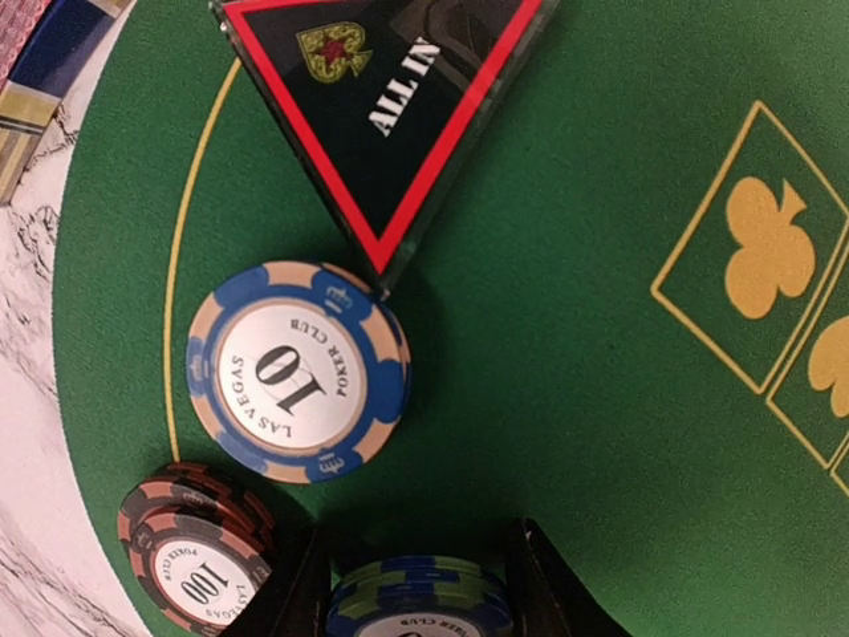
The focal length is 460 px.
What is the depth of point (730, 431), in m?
0.09
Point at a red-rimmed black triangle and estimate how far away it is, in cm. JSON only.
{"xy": [376, 86], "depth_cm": 7.1}
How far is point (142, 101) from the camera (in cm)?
8.1
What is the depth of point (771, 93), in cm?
7.6
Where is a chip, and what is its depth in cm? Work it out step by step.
Position in the image: (296, 365)
Endpoints: (252, 270), (338, 476)
Size in the image = √((338 - 252)² + (476 - 270)²) = 223 px
Physical size ≈ 3.9 cm
Distance from the camera = focal length · physical size / size in the image = 460 · 3.9 / 223 = 8.0 cm
